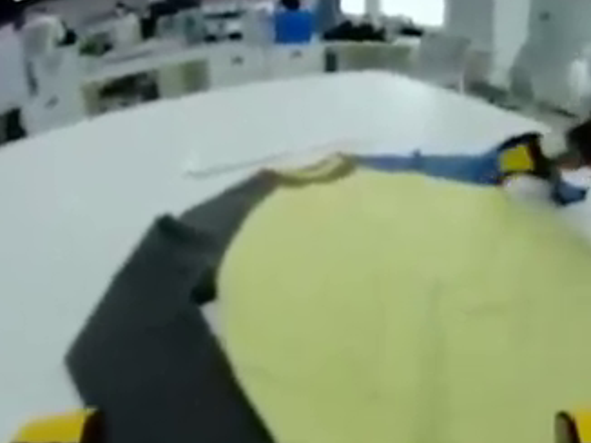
Prompt: Where along the depth axis is the T-shirt near column 421, row 334, counting from the camera? Answer in cm.
Response: 23.7

Prompt: Find the distance between the spot at column 377, row 187 and the T-shirt near column 421, row 334. Answer in cm.
Response: 22.0

Prompt: How far away from the viewer does the spot at column 377, row 187 sit? Answer in cm.
Response: 42.5

Prompt: Compare the depth of the spot at column 265, row 436 and the spot at column 124, row 320. Which is farther?
Response: spot at column 124, row 320

Prompt: As seen in the photo, which lies farther from the camera: the spot at column 160, row 26 or the spot at column 435, row 158?
Response: spot at column 160, row 26

Prompt: Estimate depth: the spot at column 227, row 138. Answer in cm.
Response: 62.0

Prompt: Tell me the distance between the spot at column 124, row 320 and the spot at column 160, row 26. Answer in cm.
Response: 582.4

